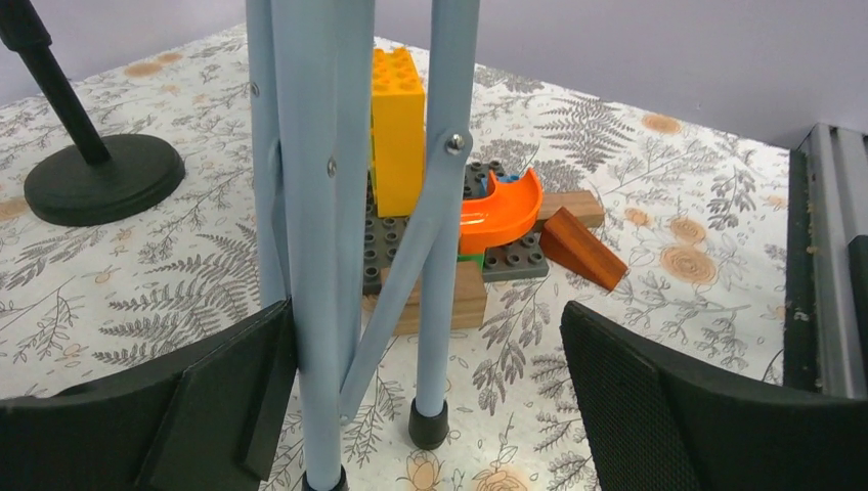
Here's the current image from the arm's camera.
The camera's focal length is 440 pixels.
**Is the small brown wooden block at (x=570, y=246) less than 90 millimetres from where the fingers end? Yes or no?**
no

